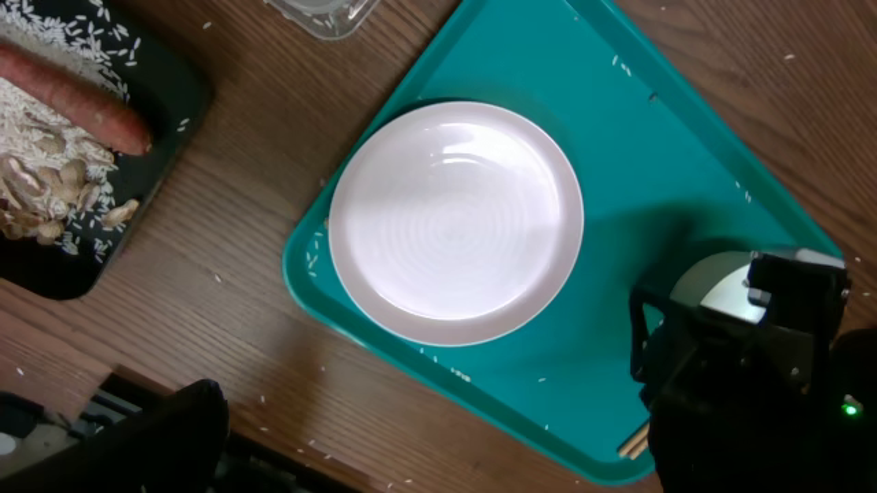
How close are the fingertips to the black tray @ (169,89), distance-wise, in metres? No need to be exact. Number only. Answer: 0.29
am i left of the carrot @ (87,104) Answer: no
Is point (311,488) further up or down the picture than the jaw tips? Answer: down
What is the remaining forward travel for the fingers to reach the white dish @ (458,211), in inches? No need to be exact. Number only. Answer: 10
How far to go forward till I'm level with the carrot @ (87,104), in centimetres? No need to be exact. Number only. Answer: 20
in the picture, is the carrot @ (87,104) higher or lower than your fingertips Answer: higher
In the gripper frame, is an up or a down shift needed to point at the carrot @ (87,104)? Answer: up
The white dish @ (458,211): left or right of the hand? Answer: right
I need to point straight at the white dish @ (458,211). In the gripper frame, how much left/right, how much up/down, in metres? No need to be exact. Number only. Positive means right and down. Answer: (0.01, 0.05)
